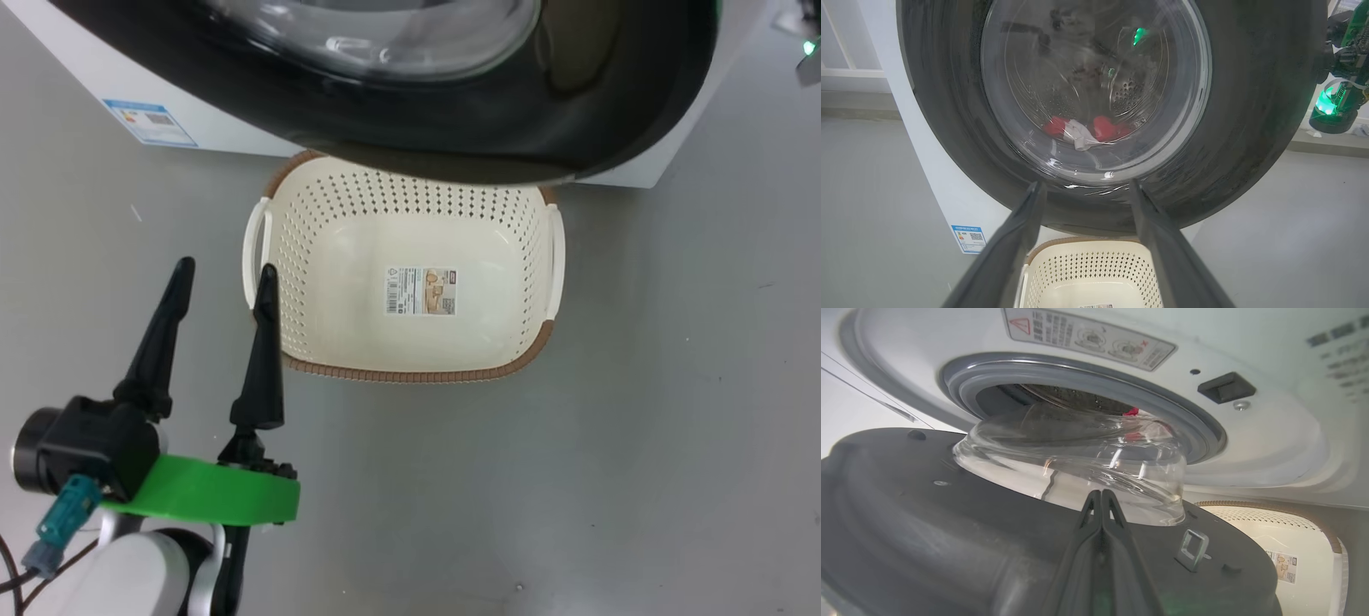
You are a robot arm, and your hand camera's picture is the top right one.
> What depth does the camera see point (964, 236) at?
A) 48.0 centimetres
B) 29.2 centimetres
A)
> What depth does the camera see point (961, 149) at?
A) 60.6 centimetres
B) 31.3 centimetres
B)
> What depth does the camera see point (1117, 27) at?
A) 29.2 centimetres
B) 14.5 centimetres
A)
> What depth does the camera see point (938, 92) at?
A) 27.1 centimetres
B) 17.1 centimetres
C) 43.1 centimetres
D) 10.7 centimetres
A)
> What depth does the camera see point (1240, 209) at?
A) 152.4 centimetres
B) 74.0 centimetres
B)
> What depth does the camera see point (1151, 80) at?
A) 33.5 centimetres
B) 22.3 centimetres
A)
